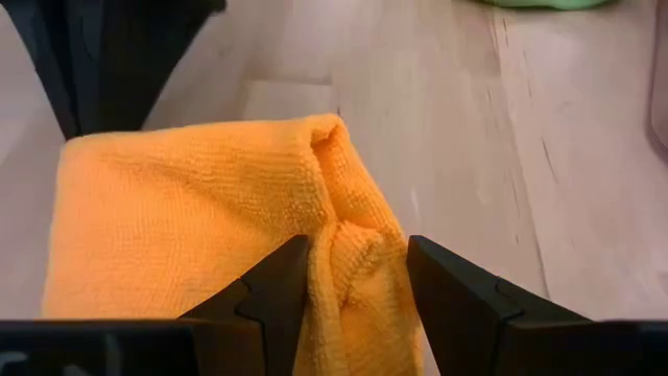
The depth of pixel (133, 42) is 5.0 in.
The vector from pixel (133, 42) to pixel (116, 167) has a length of 1.9 in.
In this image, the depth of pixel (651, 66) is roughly 7.6 in.
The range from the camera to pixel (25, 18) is 4.5 in.
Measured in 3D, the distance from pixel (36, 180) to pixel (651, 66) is 12.6 in.
